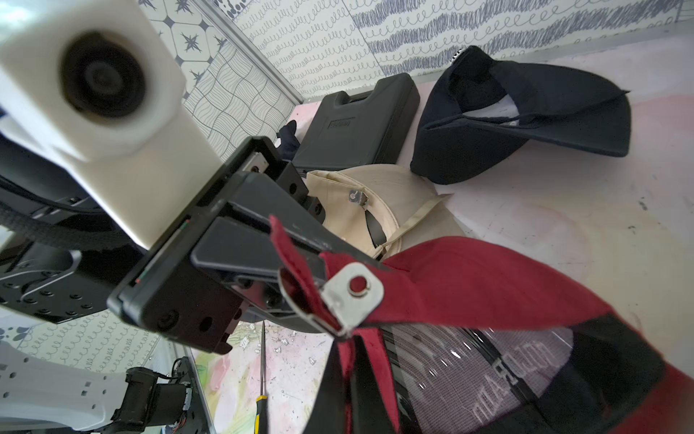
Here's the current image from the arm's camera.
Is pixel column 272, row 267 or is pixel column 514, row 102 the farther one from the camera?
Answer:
pixel column 514, row 102
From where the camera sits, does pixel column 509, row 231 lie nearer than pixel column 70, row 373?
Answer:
Yes.
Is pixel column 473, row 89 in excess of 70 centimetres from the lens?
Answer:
No.
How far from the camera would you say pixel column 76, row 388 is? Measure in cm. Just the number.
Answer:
34.0
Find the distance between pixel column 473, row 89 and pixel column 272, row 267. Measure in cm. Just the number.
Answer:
37.4
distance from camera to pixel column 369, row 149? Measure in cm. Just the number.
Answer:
38.6
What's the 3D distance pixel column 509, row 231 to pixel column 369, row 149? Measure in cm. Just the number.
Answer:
21.6
